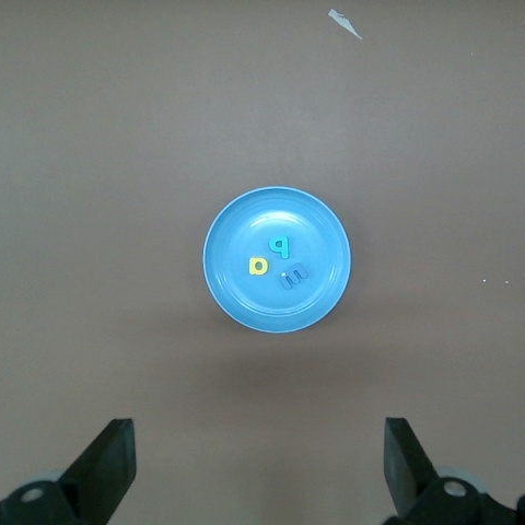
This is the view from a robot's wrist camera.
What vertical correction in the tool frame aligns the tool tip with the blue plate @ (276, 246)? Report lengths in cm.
A correction of 5.3 cm up.
